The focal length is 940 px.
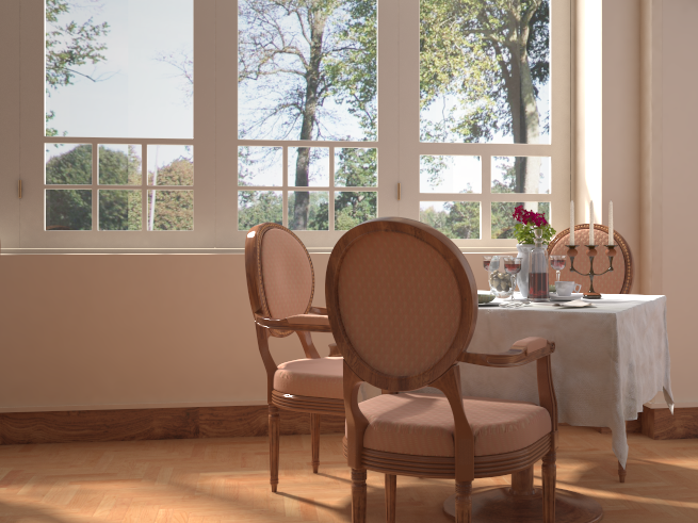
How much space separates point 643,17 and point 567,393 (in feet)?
7.25

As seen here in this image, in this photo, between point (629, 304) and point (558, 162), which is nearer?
point (629, 304)

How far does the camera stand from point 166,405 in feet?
13.6

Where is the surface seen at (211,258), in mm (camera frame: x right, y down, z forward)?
(-595, -15, 4157)

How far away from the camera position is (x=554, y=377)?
2568 mm

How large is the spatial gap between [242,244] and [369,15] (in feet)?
3.96

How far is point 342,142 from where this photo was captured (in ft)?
14.3

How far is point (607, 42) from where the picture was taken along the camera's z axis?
4092 millimetres

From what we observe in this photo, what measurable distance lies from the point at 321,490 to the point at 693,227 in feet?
6.45

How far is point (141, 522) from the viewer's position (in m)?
2.99

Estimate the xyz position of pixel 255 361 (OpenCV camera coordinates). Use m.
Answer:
(-0.41, 0.44, 4.19)

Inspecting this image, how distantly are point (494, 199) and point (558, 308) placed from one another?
1.81m

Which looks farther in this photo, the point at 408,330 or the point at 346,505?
the point at 346,505

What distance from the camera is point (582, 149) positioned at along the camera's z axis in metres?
4.35

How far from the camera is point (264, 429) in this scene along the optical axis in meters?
4.20

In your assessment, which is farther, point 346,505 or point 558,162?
point 558,162

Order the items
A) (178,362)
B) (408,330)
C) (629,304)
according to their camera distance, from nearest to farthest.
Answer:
1. (408,330)
2. (629,304)
3. (178,362)

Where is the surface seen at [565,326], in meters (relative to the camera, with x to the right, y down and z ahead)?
(0.59, 0.18, 2.56)

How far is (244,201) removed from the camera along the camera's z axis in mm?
4321

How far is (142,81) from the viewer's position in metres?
4.26

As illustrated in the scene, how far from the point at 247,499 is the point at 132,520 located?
393 millimetres

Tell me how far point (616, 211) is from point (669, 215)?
9.3 inches

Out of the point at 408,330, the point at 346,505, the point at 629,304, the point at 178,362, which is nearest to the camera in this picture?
the point at 408,330
